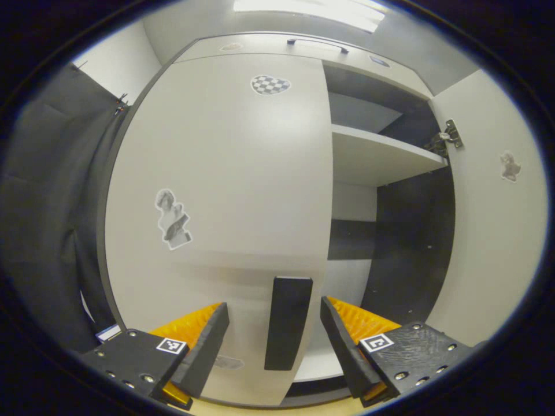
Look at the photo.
closer to camera (point [323, 271] vs point [356, 202]): Point [323, 271]
point [347, 130] / point [115, 214] distance: 31.8 cm
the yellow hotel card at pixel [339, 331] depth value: Not in the image
camera depth of the shelf at pixel [383, 159]: 28.7 cm
